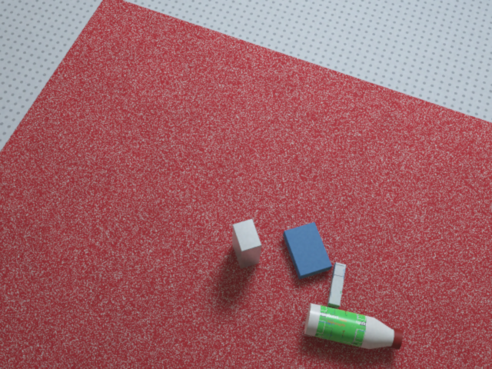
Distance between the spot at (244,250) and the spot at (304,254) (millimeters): 126
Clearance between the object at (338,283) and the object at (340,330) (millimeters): 9
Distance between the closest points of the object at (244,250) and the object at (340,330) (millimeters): 107
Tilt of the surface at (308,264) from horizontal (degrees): 0
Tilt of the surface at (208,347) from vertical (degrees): 90
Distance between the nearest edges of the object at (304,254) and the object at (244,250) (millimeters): 55
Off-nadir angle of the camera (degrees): 25
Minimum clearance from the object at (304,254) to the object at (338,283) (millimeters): 5
